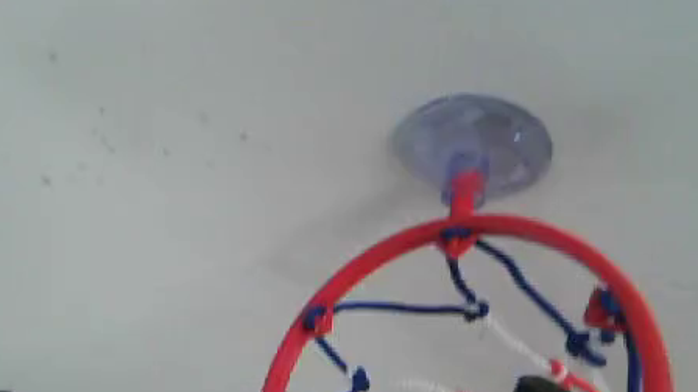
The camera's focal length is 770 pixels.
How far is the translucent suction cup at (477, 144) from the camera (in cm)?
21.2
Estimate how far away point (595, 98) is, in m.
0.190
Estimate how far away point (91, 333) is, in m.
0.372
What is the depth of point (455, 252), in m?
0.197
